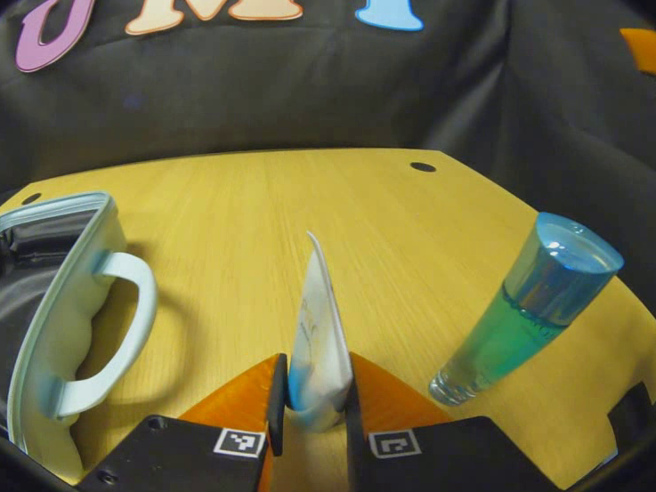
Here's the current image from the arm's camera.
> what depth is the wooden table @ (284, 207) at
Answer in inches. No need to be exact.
I'd estimate 14 inches.
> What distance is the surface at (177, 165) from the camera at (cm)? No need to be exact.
Around 48 centimeters.
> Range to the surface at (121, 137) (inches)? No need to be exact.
Estimated at 17 inches.
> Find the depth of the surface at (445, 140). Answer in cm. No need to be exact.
I'd say 65 centimeters.
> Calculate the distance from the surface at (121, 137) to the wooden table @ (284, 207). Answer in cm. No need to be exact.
That's roughly 44 centimeters.
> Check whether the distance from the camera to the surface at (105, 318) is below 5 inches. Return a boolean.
false
